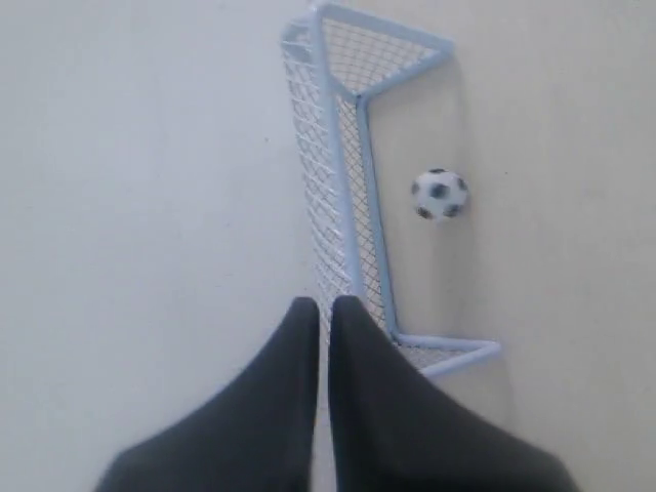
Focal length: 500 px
Query: Report the depth value at the spot at (506,96). Answer in a sentence.
Result: It's about 0.305 meters away.
Query: Now find how far the spot at (506,96) is from the spot at (574,322). Tell me briefly.
Result: ~0.136 meters
Query: Is the spot at (574,322) out past 0.1 meters from the camera? Reply YES or NO.
Result: YES
Query: What is the distance between the camera and the spot at (421,116)? Tell me briefly.
Result: Around 0.353 meters.
Query: whats closer to the camera the spot at (633,106) or the spot at (420,322)
Tell me briefly.
Result: The spot at (633,106), it seems.
Query: Is the spot at (516,81) at less than 0.2 meters from the camera? Reply YES or NO.
Result: NO
